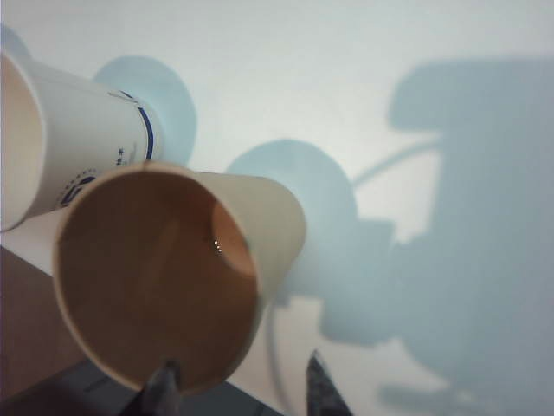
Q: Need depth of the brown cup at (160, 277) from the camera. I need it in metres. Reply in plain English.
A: Along the camera's viewing axis, the brown cup at (160, 277) is 0.173 m out.
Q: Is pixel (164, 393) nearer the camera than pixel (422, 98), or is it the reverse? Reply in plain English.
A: When pixel (164, 393) and pixel (422, 98) are compared by distance to the camera, the closer is pixel (164, 393).
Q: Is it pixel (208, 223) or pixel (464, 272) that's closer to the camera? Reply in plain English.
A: Of the two, pixel (208, 223) and pixel (464, 272), the one nearest the camera is pixel (464, 272).
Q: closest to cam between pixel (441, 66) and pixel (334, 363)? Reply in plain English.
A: Of pixel (334, 363) and pixel (441, 66), the one nearer the lens is pixel (441, 66).
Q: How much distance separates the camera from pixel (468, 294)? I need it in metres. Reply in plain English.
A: Along the camera's viewing axis, pixel (468, 294) is 0.185 m out.
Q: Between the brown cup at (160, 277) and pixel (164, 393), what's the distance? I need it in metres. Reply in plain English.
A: From the brown cup at (160, 277) to pixel (164, 393) it is 0.097 m.
